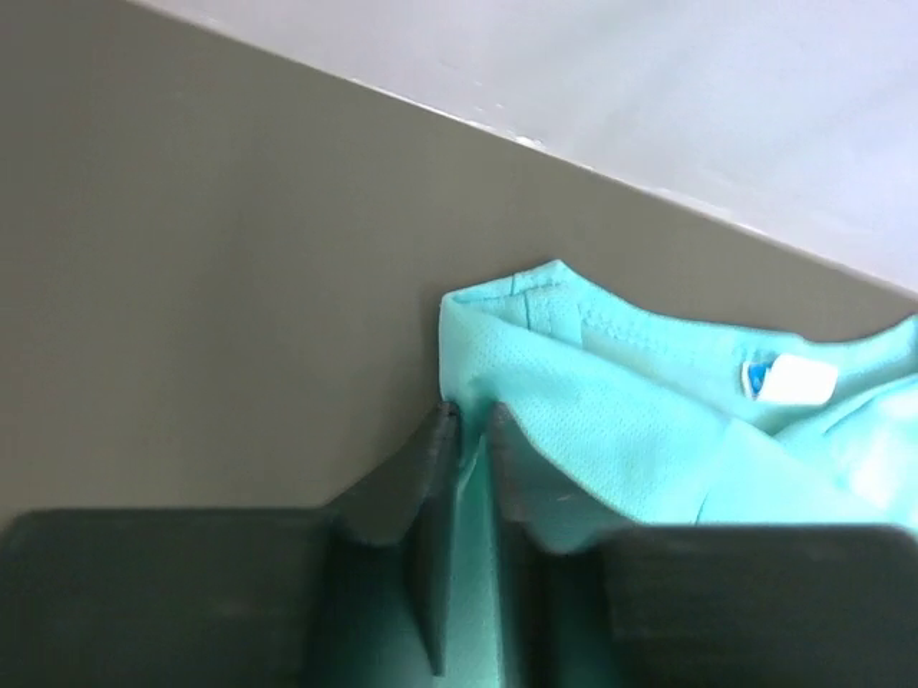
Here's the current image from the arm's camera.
**From the tips of the fingers, how far forward along the approach axis is the cloth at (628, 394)?**
0.007 meters

**How far do I need to slide sideways to line up with the cloth?
A) right: 0.044 meters B) left: 0.044 meters**
A

